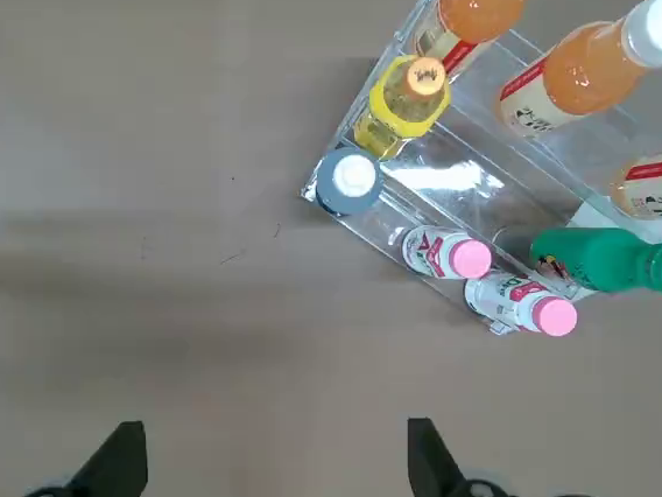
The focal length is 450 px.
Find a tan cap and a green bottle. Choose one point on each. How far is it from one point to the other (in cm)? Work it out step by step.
Tan cap: pixel (427, 75), depth: about 33.1 cm
Green bottle: pixel (605, 259), depth: about 42.6 cm
Offset across the image: about 23.7 cm
Depth offset = 42.6 - 33.1 = 9.5 cm
Distance = sqrt(offset across the image^2 + depth offset^2) = sqrt(23.7^2 + 9.5^2) = 25.5 cm
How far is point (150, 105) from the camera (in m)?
0.641
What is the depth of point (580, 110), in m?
0.338
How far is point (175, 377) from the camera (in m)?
0.675
